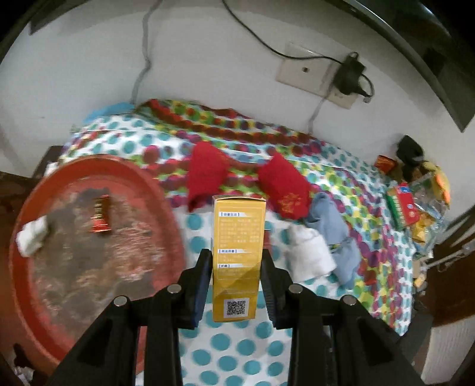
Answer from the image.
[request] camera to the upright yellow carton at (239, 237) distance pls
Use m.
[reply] 0.105 m
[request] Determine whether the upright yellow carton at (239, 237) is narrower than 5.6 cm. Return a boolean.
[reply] true
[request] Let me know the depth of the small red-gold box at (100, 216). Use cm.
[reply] 20.0 cm
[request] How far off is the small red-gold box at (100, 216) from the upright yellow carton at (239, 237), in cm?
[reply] 20.8 cm
